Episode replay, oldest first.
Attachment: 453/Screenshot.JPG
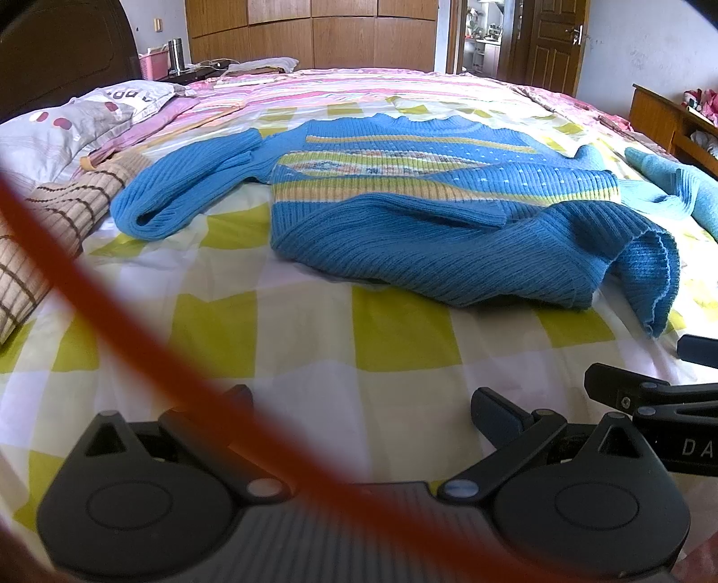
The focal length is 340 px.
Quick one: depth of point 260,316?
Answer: About 18.1 cm
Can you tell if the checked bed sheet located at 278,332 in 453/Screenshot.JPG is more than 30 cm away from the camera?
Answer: Nope
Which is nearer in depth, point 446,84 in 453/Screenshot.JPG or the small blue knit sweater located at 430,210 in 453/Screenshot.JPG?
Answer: The small blue knit sweater located at 430,210 in 453/Screenshot.JPG
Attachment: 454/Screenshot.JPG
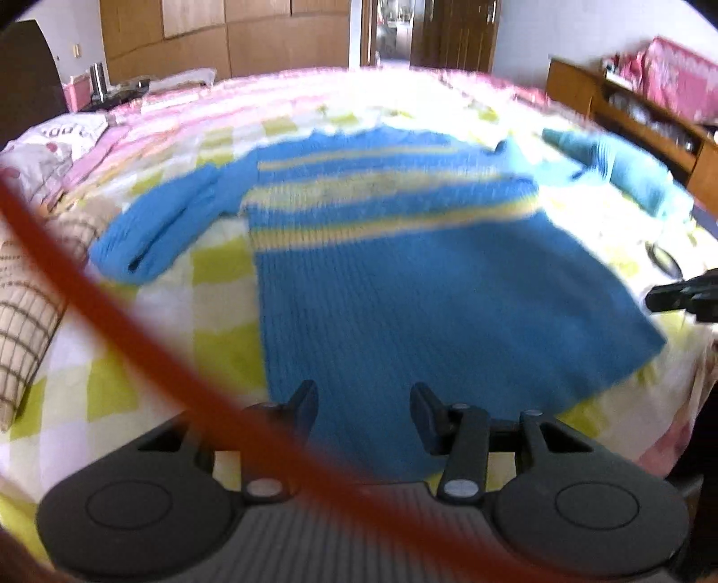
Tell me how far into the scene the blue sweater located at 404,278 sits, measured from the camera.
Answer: About 26.0 cm
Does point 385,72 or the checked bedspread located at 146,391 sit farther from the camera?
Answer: Point 385,72
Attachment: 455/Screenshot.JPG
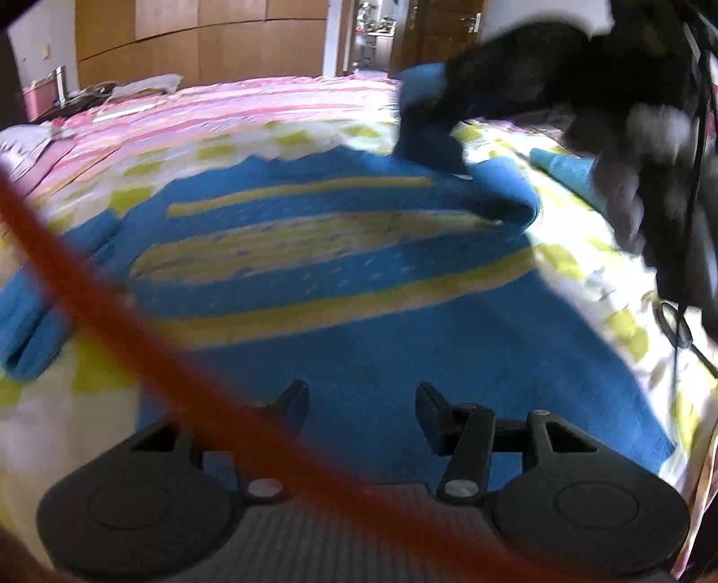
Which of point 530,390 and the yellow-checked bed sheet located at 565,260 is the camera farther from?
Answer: The yellow-checked bed sheet located at 565,260
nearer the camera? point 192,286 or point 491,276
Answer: Point 192,286
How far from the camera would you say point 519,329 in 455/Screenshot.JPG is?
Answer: About 22.4 cm
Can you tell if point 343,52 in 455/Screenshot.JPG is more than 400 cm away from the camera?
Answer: Nope
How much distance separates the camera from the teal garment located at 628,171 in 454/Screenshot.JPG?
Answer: About 43.0 cm
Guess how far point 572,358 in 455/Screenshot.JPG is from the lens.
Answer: About 21.1 cm
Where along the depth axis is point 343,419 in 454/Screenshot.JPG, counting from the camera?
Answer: About 18.8 cm
